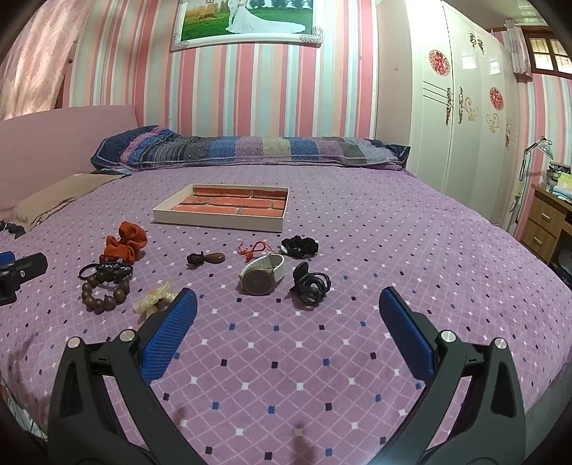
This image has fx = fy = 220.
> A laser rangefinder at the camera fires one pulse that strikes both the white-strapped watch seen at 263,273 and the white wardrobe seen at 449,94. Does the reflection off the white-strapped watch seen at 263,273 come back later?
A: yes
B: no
B
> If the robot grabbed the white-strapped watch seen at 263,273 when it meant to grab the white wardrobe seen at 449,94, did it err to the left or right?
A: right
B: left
B
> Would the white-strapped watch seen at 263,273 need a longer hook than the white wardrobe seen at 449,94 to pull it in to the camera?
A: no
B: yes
A
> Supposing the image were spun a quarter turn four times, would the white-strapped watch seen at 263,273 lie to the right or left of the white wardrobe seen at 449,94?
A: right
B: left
B
